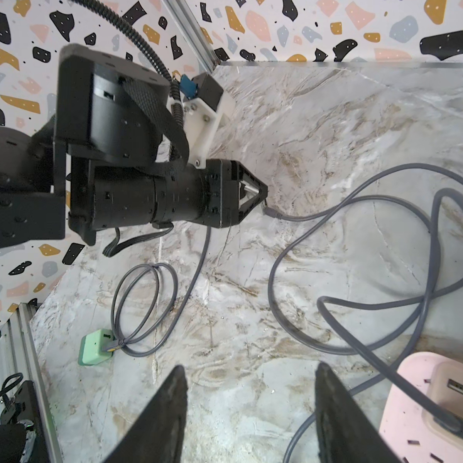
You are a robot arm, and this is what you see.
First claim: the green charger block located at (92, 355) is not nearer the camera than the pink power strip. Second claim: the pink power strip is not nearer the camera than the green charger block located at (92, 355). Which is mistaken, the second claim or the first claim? the second claim
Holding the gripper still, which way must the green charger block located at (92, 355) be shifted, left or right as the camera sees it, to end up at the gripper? right
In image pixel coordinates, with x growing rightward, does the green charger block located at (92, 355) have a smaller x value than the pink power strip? yes
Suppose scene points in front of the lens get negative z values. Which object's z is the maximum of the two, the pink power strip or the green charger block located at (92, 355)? the pink power strip
